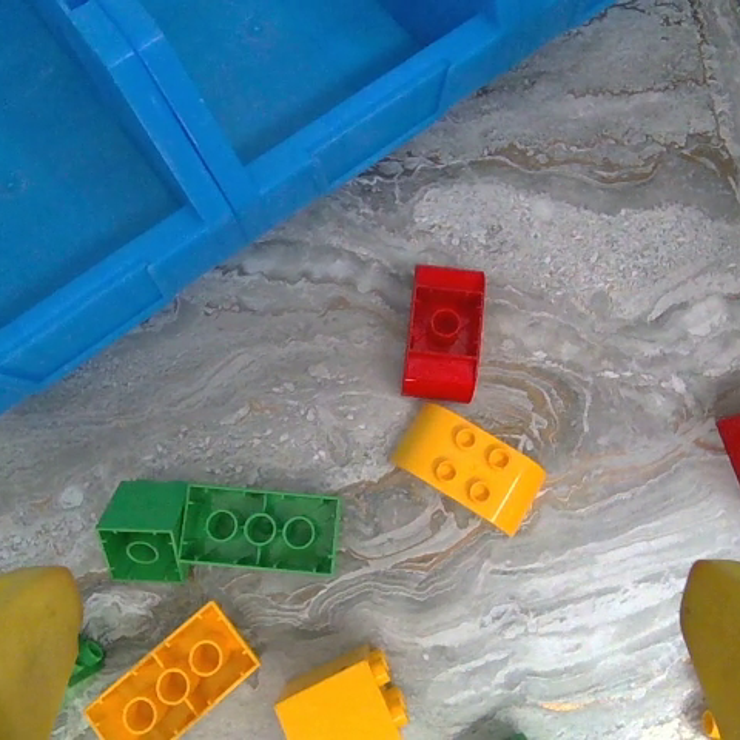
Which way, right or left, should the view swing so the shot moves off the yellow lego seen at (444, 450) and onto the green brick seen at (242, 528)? Left
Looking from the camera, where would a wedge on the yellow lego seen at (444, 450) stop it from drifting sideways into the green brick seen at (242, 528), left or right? Left
